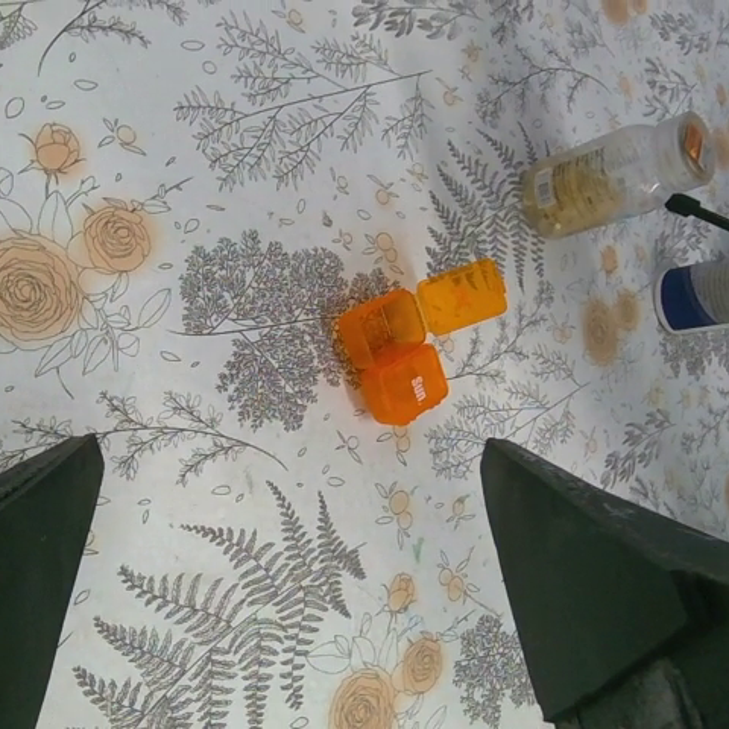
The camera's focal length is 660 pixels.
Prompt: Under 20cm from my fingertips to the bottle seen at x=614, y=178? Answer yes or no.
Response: No.

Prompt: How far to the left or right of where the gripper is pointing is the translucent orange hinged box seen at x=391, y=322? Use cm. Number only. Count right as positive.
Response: 4.7

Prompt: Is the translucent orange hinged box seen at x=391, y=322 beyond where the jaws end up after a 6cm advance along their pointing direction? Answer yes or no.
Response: Yes.

